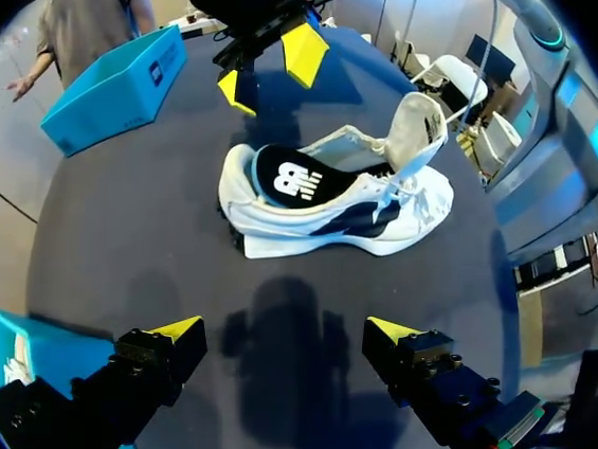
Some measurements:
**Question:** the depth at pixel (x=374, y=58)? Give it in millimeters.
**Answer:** That's 535 mm.

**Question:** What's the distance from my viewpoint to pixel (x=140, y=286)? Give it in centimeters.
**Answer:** About 22.2 cm from the camera.

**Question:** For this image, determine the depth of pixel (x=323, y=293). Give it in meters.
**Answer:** Somewhere near 0.238 m.

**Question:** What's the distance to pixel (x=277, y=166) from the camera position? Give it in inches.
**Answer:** It's roughly 7.2 in from the lens.

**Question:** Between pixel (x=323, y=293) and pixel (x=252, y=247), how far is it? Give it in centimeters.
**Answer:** My estimate is 9.3 cm.

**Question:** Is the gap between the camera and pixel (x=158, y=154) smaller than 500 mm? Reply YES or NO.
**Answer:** YES.

